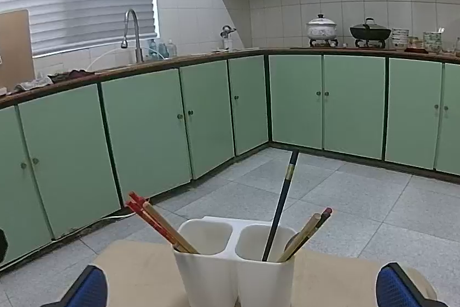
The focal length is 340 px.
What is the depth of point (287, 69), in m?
2.37
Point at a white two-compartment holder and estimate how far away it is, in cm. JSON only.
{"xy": [227, 271], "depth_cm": 38.7}
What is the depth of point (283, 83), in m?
2.44
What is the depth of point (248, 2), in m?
2.94
